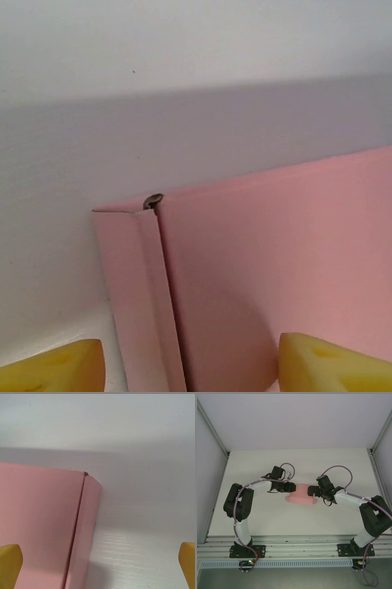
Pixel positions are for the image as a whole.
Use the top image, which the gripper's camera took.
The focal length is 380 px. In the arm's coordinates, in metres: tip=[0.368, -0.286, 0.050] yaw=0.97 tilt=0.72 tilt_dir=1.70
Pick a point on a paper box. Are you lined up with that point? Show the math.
Paper box: pixel (335, 265)
Going straight down, the gripper lands at: (185, 357)
Offset right in the image ≈ 0.047 m
Offset up in the image ≈ 0.020 m
Image right, in the arm's axes = (cos(yaw), sin(yaw)) = (cos(0.97), sin(0.97)) = (0.565, 0.825)
Image up, in the arm's axes = (-sin(yaw), cos(yaw)) = (-0.825, 0.565)
Move = offset right × image right + offset up × image up = 0.047 × (0.565, 0.825) + 0.020 × (-0.825, 0.565) = (0.010, 0.050) m
New position = tip + move = (0.368, -0.286) + (0.010, 0.050) = (0.378, -0.236) m
Length of the move = √(0.010² + 0.050²) = 0.051 m
Lined up (within 0.02 m)? 0.051 ≥ 0.02, so no
